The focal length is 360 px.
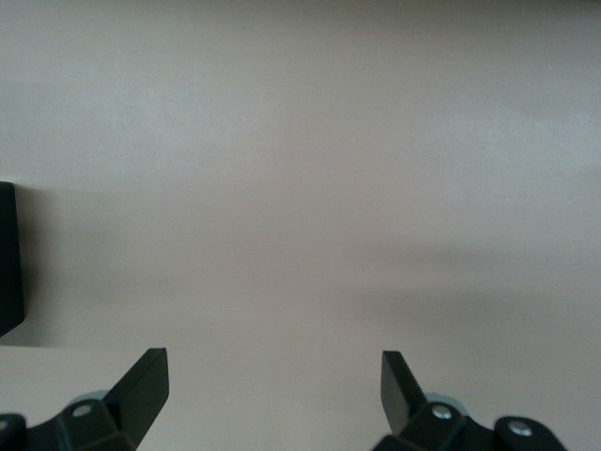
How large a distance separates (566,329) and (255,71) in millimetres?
598

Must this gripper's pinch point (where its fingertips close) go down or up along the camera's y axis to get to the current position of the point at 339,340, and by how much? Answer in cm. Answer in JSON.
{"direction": "down", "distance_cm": 11.4}

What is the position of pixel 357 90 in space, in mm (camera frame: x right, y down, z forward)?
(75, -189, 502)

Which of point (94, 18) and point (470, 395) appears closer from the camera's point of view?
point (94, 18)

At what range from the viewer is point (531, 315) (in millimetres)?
545

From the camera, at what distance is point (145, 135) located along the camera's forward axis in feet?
1.69

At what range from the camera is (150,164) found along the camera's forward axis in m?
0.52

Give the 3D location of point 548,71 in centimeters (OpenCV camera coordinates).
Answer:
(33.8, -21.3, 49.4)

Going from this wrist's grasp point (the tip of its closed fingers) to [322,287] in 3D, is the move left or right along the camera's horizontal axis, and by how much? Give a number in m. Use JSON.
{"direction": "right", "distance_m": 0.040}

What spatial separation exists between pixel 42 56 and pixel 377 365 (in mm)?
661

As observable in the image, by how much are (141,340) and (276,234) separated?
271mm

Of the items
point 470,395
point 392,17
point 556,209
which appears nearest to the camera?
point 392,17

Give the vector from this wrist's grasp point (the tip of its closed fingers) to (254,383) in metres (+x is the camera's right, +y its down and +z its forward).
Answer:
(-0.065, 0.187, 0.405)

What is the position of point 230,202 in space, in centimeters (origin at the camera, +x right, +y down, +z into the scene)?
(-10.5, -3.6, 52.8)

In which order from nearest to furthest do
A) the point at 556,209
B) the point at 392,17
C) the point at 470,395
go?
the point at 392,17 → the point at 556,209 → the point at 470,395

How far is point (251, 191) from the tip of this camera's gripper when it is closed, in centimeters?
38.4

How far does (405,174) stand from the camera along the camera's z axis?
0.52m

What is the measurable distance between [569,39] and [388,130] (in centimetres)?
26.9

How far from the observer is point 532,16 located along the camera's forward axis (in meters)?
0.48

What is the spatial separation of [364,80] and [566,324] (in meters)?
0.47

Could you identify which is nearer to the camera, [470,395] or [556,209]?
[556,209]

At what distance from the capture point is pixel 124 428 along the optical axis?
0.12m

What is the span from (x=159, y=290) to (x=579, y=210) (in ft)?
2.07

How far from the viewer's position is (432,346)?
21.86 inches

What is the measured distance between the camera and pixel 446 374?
562 mm

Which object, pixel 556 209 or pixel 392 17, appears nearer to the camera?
pixel 392 17

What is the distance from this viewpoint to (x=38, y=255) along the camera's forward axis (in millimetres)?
545
